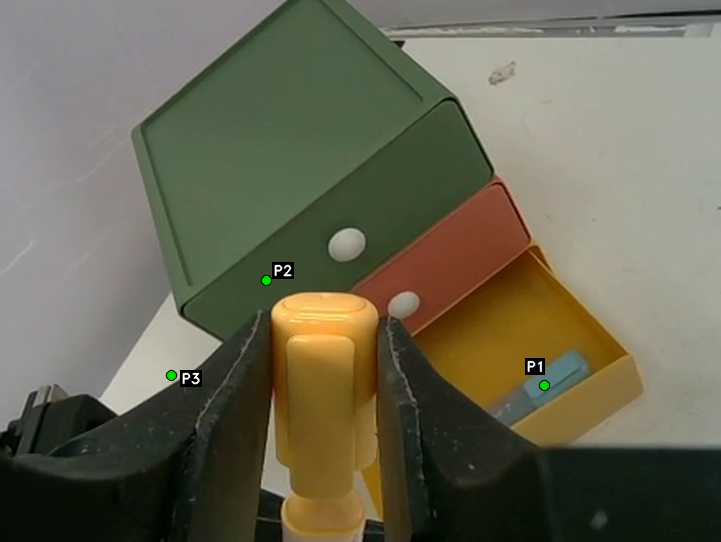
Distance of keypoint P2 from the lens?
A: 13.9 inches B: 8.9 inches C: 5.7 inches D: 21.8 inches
A
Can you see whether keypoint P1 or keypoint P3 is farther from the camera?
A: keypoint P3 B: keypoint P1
A
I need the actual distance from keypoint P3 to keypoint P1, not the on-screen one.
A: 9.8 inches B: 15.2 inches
B
